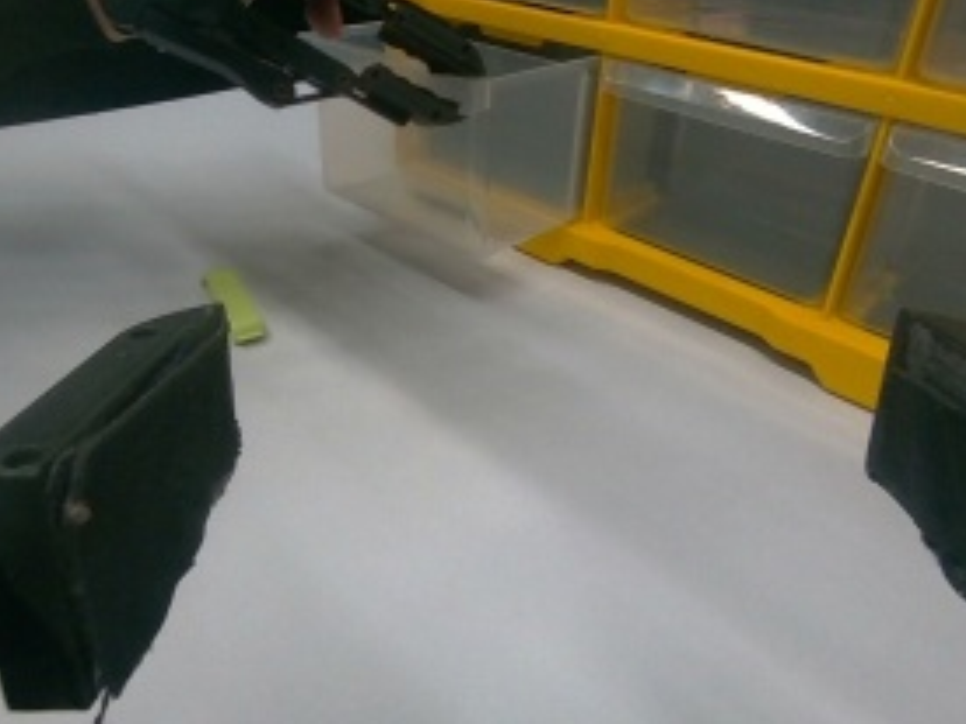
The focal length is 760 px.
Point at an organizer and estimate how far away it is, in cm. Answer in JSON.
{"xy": [474, 180], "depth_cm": 30.9}
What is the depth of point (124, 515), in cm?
7.1
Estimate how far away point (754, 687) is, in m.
0.191
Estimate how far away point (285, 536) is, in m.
0.231
